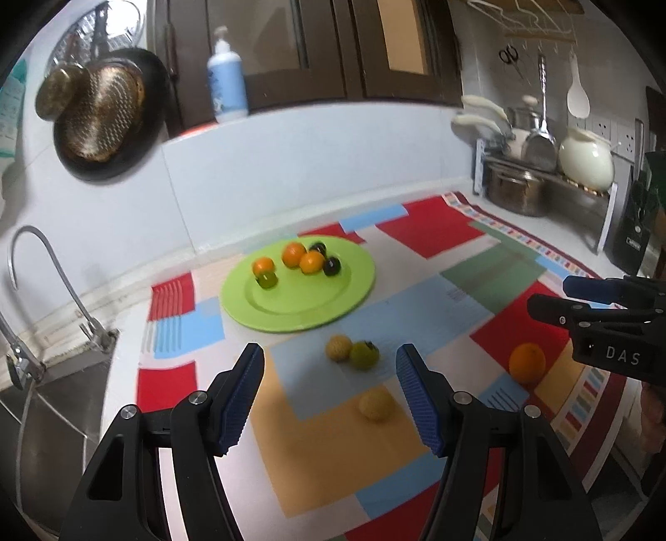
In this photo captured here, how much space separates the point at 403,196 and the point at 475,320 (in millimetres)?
351

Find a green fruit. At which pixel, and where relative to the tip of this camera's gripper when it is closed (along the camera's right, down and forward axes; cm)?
[364, 355], offset (3.2, 3.2, 9.6)

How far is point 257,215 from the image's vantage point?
0.434m

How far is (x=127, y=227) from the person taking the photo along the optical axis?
1.083ft

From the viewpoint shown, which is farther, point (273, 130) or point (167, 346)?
point (273, 130)

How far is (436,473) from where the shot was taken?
0.143 metres

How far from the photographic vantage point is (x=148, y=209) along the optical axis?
1.105 feet

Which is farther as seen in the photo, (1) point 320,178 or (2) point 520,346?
(1) point 320,178

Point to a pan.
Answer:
(104, 125)

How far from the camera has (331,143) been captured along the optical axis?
1.374ft

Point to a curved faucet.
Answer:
(63,276)

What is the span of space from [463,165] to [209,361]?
72.0cm

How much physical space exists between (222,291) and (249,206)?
6.55 inches

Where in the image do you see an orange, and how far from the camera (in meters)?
(527,362), 0.174 meters

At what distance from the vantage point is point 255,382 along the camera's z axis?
10.0cm

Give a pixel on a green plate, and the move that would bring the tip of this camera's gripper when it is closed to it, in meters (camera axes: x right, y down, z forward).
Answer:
[341,294], offset (0.015, -0.020, 0.194)

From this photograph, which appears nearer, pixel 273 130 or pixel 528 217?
pixel 273 130

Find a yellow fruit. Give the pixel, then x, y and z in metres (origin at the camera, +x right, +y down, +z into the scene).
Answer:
[338, 348], at (0.008, 0.063, 0.241)

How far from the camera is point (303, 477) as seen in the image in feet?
0.513

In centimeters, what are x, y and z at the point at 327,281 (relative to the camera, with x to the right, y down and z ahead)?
(-0.3, -0.1, 35.6)

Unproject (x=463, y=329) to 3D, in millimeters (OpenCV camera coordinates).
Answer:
(152, 53, 258)

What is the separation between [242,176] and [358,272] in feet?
0.826

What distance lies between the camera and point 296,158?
0.409 m
